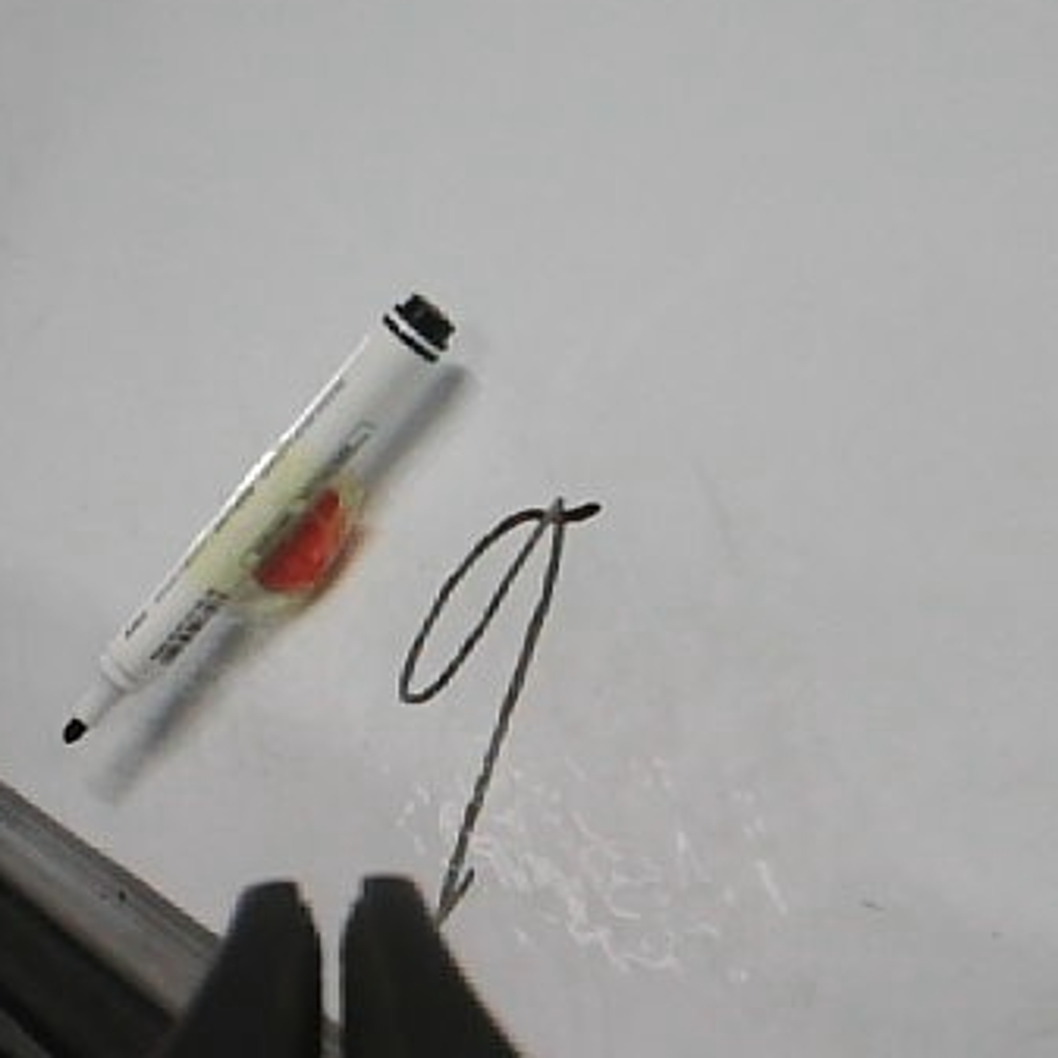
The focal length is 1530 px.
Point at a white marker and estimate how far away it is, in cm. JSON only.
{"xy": [381, 384], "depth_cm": 34.3}
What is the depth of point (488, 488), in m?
0.338
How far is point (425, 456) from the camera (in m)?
0.355
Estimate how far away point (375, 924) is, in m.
0.103
